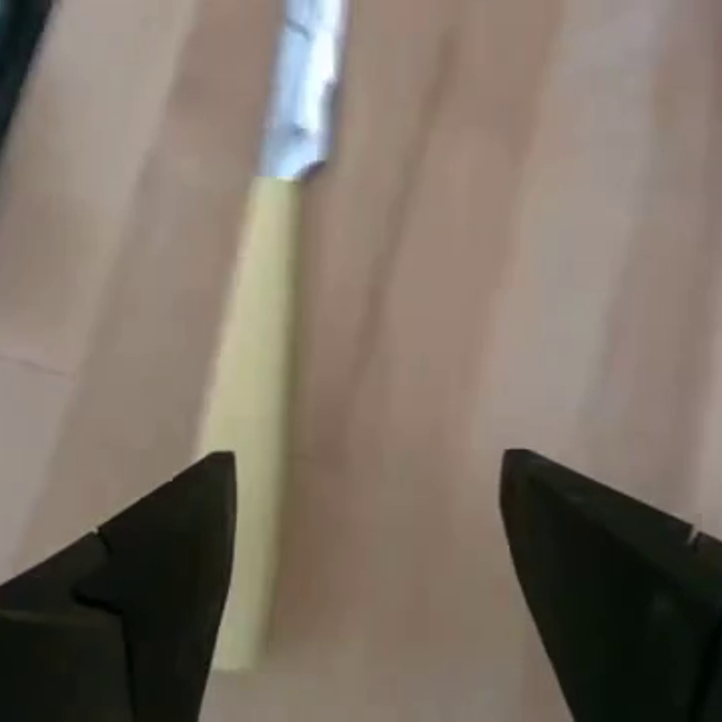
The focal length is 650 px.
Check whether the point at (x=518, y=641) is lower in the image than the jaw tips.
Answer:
Yes.
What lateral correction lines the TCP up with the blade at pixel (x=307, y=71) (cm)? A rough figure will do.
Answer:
Probably 1cm left.
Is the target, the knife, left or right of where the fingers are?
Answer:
The answer is left.
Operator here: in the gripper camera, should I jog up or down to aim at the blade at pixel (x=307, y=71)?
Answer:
The gripper should go up.
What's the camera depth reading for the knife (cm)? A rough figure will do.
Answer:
It's roughly 16cm from the lens.
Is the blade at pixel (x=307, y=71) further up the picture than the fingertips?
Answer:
Yes.
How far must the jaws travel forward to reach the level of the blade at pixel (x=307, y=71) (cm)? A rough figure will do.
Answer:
Around 9cm forward.
